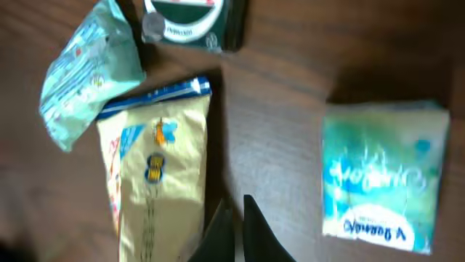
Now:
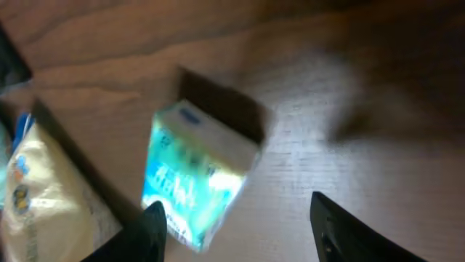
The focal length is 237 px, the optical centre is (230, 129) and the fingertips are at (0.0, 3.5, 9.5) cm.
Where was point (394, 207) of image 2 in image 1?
out of view
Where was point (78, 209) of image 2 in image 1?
[201, 205]
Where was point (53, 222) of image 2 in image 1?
[174, 208]
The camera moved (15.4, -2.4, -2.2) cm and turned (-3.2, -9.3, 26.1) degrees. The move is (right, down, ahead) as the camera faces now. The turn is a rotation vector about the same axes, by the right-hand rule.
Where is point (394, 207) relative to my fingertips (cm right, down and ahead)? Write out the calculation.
Same point in image 1: out of view, so can't triangulate
Estimated depth: about 11.0 cm
Right of the camera = (x - centre x) * depth / focal length = (394 - 230) * 11.0 / 237 = 7.6 cm
Down from the camera = (y - centre y) * depth / focal length = (207 - 129) * 11.0 / 237 = 3.6 cm
Offset = (right, down, depth) - fingertips = (7.6, 3.6, 11.0) - (0.0, 3.5, 9.5) = (7.6, 0.1, 1.5) cm
Between the fingers? no
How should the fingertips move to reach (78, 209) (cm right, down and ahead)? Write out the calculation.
Same point in image 1: (201, 205)
Lens distortion: small
Without the rotation = (201, 205) rotated by (3.2, 9.3, -26.1) degrees = (271, 188)
Shift in x = 271 - 78 = 193 px
Pixels from centre = 271 - 230 = 41 px
Depth = (focal length * move right - pixels from centre * move ahead) / shift = (237 * 15.4 - 41 * (-2.2)) / 193 = (3649.8 - (-90.2)) / 193 = 3740 / 193 = 19.4 cm
Right of the camera: about -12.6 cm
Down from the camera: about 6.6 cm
Offset = (right, down, depth) - fingertips = (-12.6, 6.6, 19.4) - (0.0, 3.5, 9.5) = (-12.6, 3.1, 9.9) cm
Between the fingers? no
